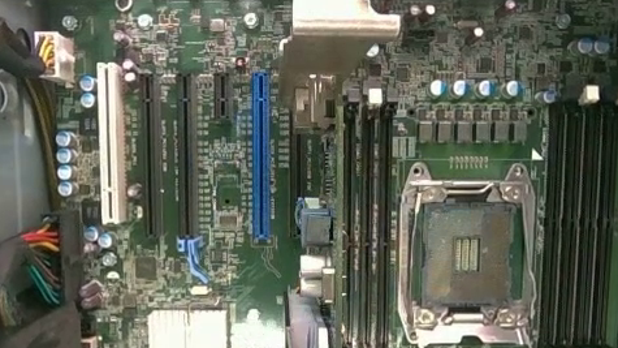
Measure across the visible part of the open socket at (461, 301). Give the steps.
True span ≈ 7.9 cm
Endpoints: (398, 308), (535, 295)
Apparent span = √((535 - 398)² + (308 - 295)²) = 138 px
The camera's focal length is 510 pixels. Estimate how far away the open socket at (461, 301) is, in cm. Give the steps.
Depth = focal length × true span / apparent span = 510 × 7.9 / 138 = 29.2 cm
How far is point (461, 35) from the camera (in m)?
0.279
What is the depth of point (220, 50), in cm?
28.2
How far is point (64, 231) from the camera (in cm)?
27.1
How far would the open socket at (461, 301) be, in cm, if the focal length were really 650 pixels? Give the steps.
Depth = focal length × true span / apparent span = 650 × 7.9 / 138 = 37.2 cm
